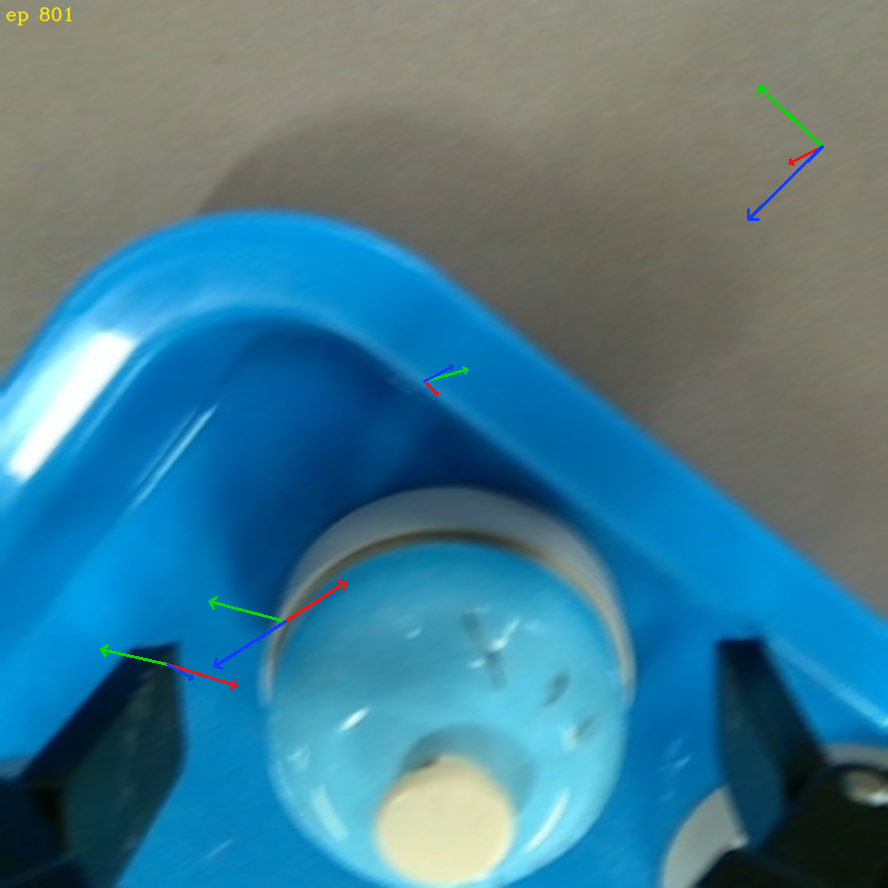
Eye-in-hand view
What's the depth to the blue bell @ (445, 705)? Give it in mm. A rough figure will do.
I'd say 123 mm.
